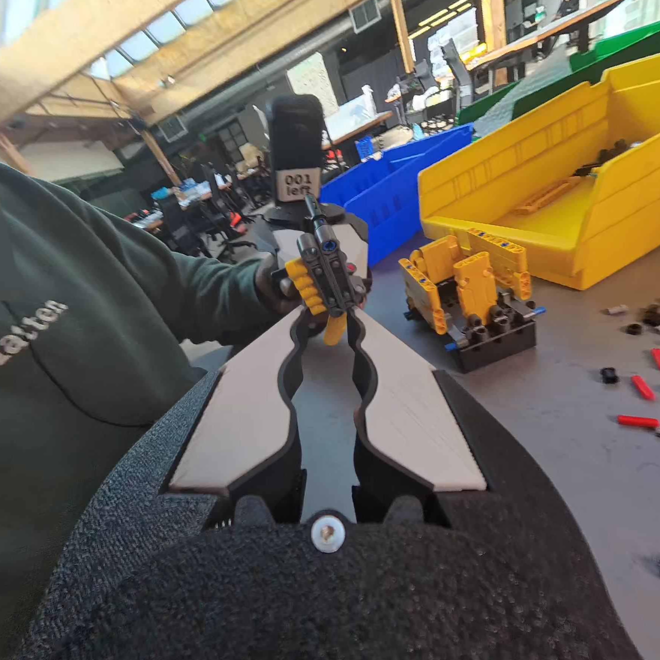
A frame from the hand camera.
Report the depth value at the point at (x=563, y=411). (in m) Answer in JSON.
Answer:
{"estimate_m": 0.183}
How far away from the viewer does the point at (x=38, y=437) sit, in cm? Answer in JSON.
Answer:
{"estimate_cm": 19.8}
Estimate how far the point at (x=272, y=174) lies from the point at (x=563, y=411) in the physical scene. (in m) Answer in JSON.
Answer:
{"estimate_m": 0.286}
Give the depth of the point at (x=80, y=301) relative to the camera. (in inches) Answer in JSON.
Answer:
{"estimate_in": 10.4}
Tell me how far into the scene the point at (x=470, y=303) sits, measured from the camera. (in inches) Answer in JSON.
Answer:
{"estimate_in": 8.7}
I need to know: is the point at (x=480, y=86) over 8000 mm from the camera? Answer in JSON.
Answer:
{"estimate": false}
